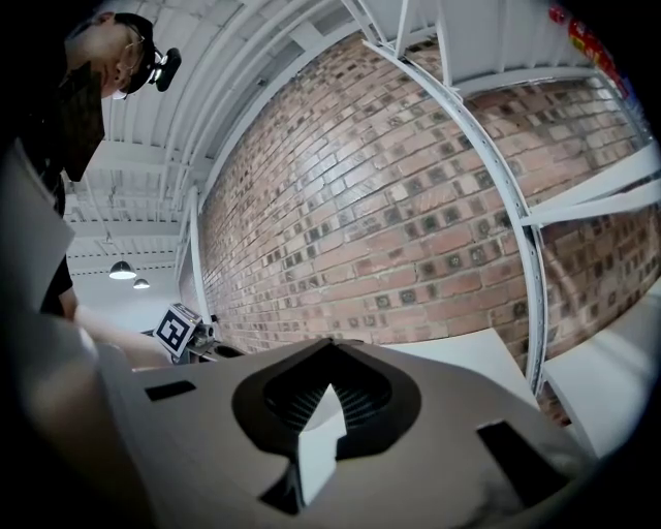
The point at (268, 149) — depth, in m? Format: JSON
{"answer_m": 0.790}
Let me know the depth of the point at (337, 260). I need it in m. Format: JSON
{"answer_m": 0.566}
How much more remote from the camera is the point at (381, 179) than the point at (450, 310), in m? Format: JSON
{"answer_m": 0.086}
